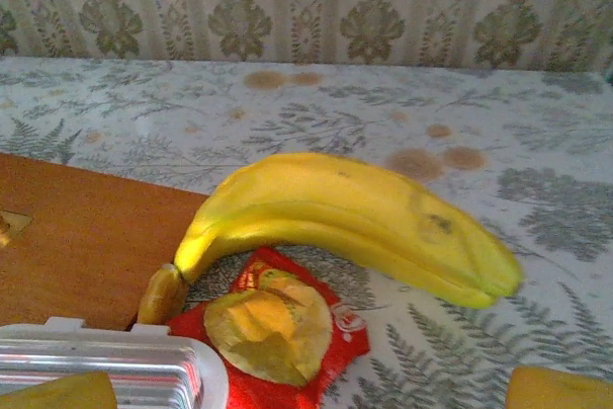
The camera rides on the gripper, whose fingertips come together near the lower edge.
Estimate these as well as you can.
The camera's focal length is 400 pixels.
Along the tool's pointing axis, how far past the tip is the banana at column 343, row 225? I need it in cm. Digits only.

10.4

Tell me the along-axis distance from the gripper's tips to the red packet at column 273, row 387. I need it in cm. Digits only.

4.3

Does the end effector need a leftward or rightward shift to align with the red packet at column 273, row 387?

left

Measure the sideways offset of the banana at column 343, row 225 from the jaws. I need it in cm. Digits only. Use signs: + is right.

1.7

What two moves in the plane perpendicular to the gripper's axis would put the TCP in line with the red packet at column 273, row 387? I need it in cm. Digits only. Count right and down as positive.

(-1.3, 4.3)

